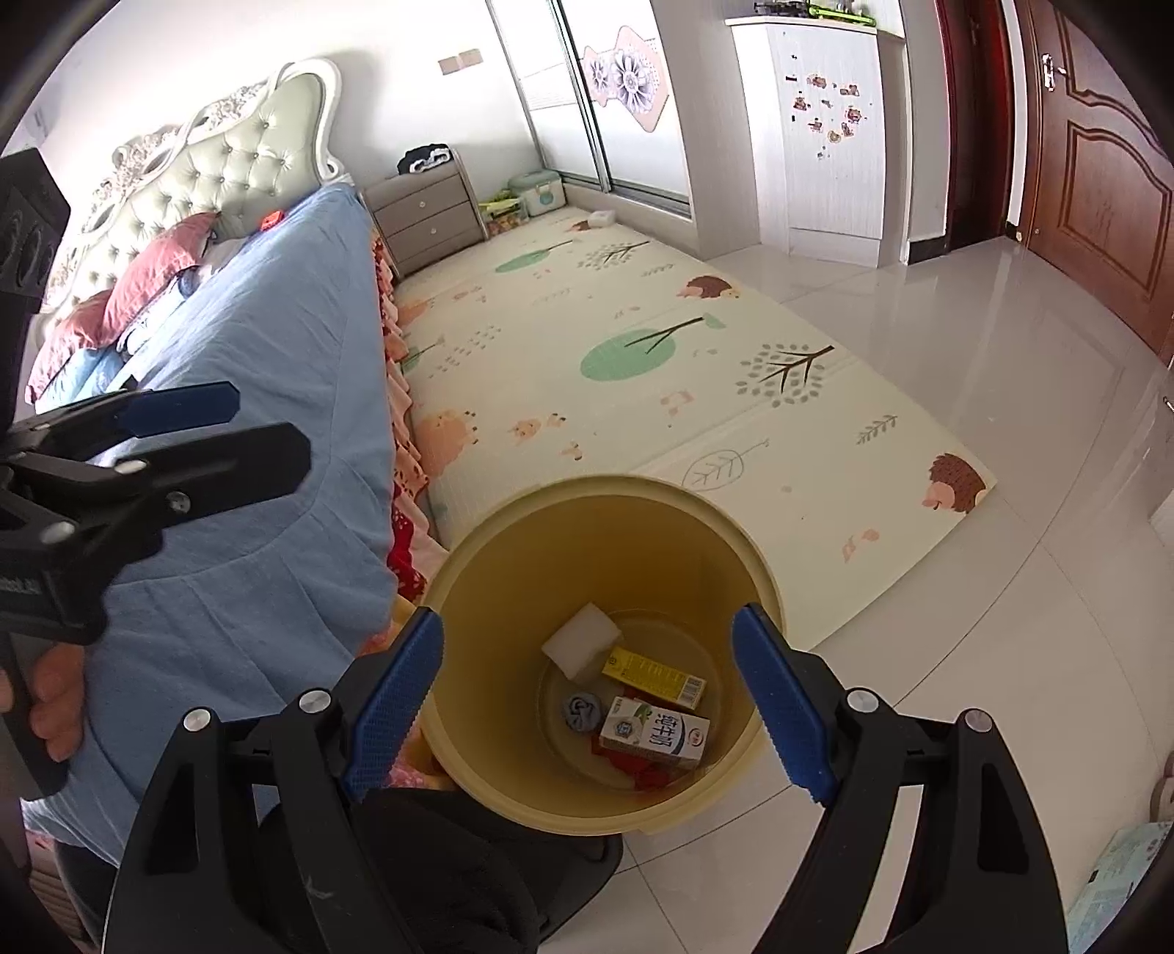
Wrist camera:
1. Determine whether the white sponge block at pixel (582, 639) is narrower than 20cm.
Yep
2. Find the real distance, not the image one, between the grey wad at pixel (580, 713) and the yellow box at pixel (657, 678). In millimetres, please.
101mm
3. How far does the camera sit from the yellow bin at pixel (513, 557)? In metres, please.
0.42m
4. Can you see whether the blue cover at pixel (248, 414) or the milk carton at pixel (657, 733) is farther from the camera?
The milk carton
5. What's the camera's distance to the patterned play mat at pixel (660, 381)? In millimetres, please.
855mm
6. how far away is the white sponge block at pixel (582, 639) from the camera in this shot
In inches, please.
20in
